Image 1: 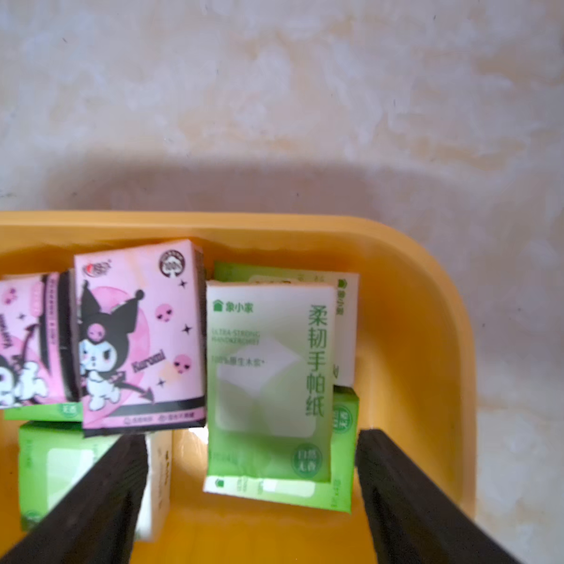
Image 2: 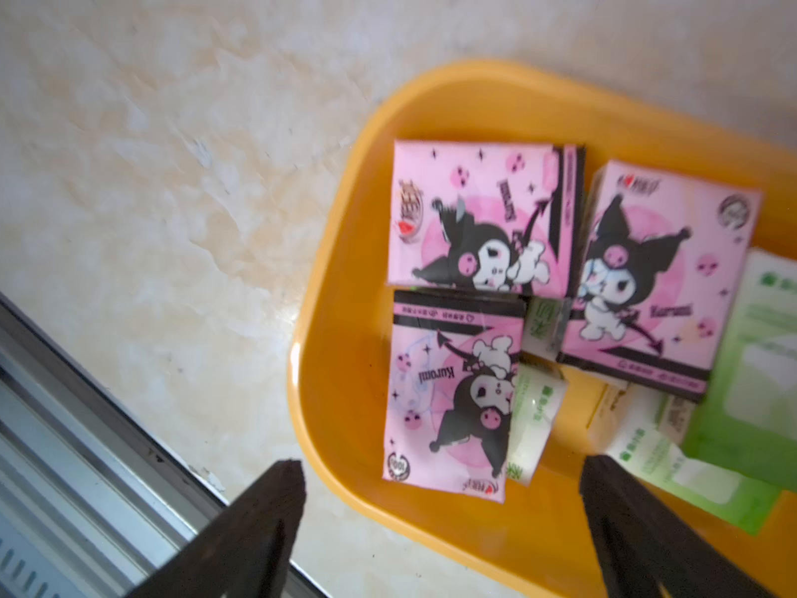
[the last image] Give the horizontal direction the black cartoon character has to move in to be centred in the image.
left
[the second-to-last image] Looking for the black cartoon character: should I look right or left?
left
